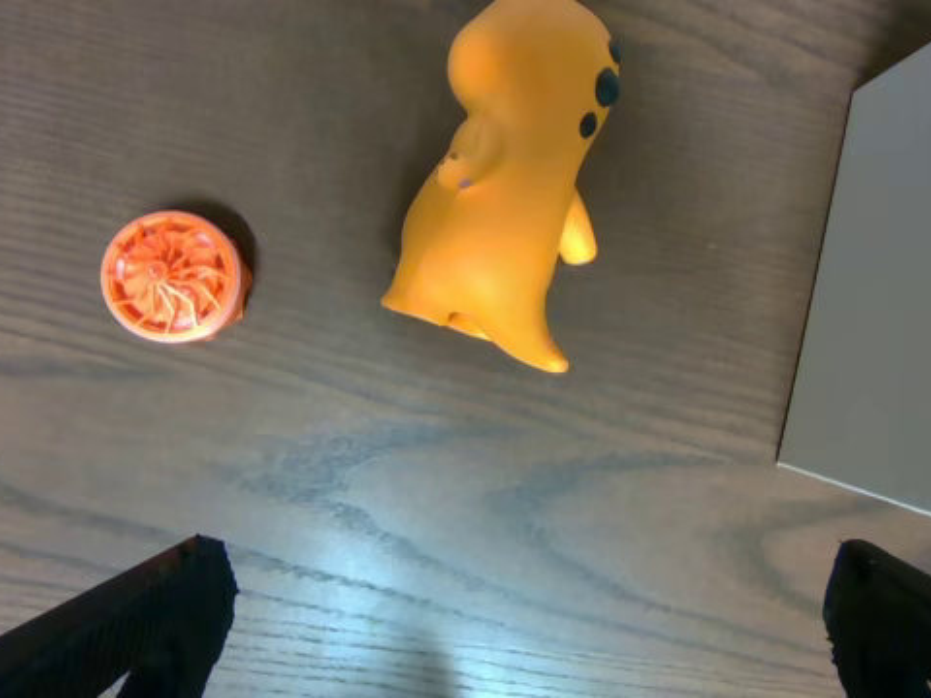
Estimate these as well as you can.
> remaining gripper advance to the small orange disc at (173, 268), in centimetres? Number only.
16.2
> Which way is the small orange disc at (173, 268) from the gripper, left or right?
left
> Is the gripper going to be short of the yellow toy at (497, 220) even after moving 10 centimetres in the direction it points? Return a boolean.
True
